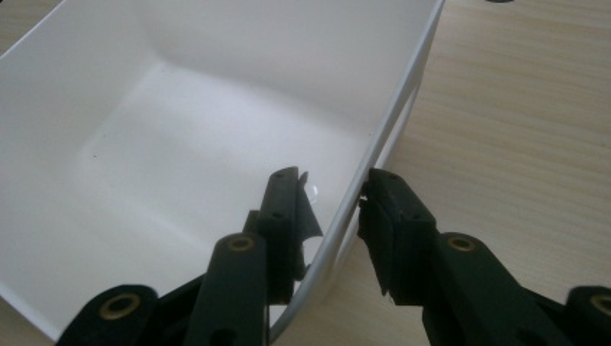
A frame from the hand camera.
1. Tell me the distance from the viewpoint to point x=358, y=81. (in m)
~0.230 m
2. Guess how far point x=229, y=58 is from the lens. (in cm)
~26.6 cm
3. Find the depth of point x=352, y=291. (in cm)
~20.3 cm
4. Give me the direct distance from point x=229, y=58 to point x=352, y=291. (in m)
~0.209 m
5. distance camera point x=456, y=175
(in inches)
~8.8 in
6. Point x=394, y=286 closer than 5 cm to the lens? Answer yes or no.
No
